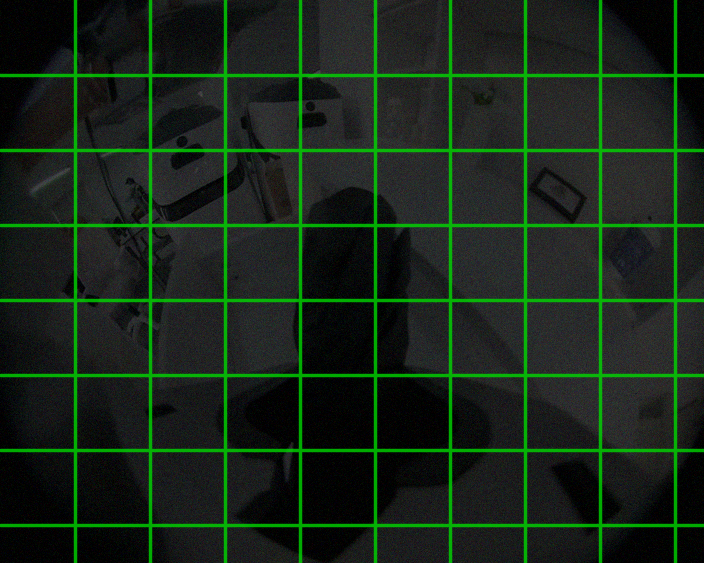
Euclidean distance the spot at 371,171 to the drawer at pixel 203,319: 35.0 cm
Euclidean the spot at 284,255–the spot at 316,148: 40.9 cm
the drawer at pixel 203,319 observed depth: 18.0 cm
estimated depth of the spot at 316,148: 43.6 cm
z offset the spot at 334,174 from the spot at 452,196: 3.9 cm
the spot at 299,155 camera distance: 37.3 cm
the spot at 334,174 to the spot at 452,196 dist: 18.8 cm
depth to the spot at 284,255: 28.6 cm
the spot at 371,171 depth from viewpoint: 25.7 cm
